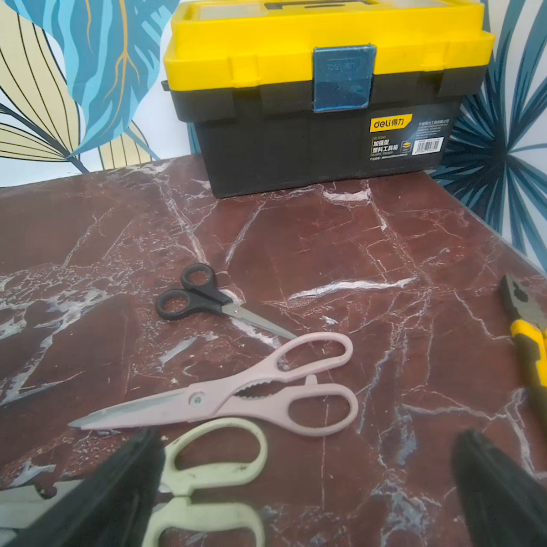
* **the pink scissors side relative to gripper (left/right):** left
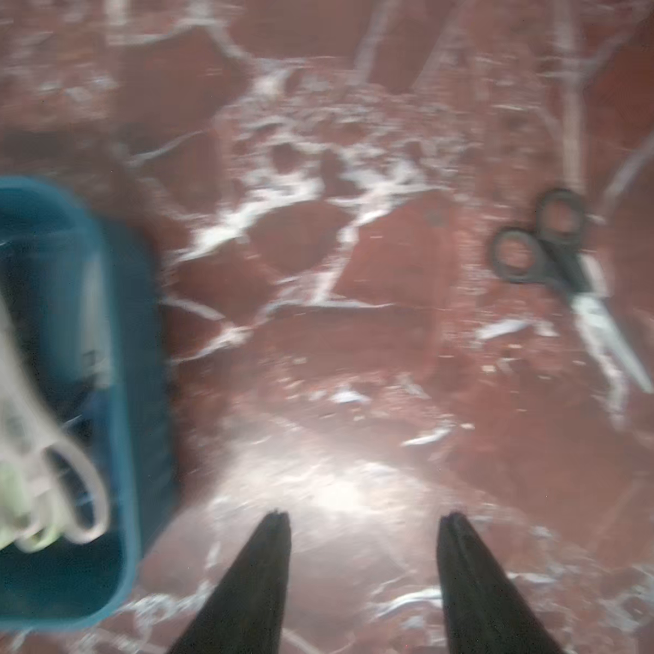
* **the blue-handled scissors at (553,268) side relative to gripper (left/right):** right
